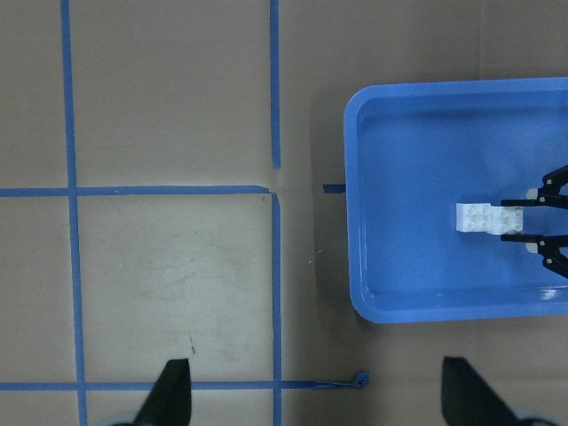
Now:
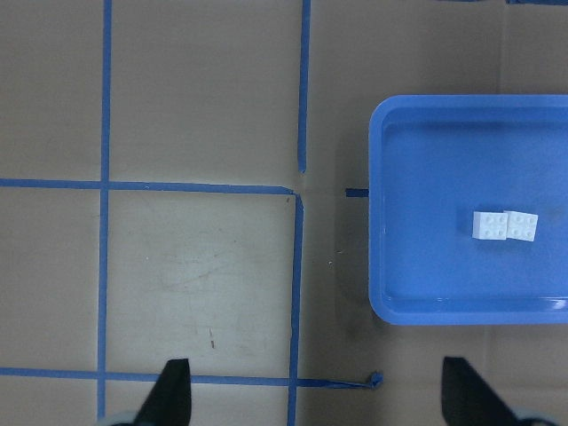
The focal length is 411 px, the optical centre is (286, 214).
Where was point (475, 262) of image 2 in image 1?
[459, 255]
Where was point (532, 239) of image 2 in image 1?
[519, 231]
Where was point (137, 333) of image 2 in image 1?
[115, 342]
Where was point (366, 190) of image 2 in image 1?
[343, 185]
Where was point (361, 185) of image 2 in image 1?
[338, 181]
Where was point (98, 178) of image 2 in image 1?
[65, 185]
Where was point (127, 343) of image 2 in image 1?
[105, 353]
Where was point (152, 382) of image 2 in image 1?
[134, 390]
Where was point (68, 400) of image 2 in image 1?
[49, 413]
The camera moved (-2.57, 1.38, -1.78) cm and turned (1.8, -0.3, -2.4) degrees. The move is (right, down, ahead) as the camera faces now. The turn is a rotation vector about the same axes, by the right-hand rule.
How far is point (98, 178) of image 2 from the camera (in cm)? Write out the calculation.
In image 1: (65, 185)
Lens distortion: small
With the camera's turn undone = (65, 185) rotated by (-1.8, 0.3, 2.4) degrees = (69, 189)
Disparity in x = 69 - 98 = -29 px
Pixels from centre = 69 - 286 = -217 px
Depth = (focal length · move right - pixels from centre · move ahead) / disparity = (411 · (-2.57) - (-217) · (-1.78)) / (-29) = (-1056.27 - 386.26) / (-29) = -1442.53 / (-29) = 49.7 cm
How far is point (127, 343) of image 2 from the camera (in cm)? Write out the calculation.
In image 1: (105, 353)
Lens distortion: small
With the camera's turn undone = (105, 353) rotated by (-1.8, 0.3, 2.4) degrees = (100, 359)
Disparity in x = 100 - 127 = -27 px
Pixels from centre = 100 - 286 = -186 px
Depth = (focal length · move right - pixels from centre · move ahead) / disparity = (411 · (-2.57) - (-186) · (-1.78)) / (-27) = (-1056.27 - 331.08) / (-27) = -1387.35 / (-27) = 51.4 cm
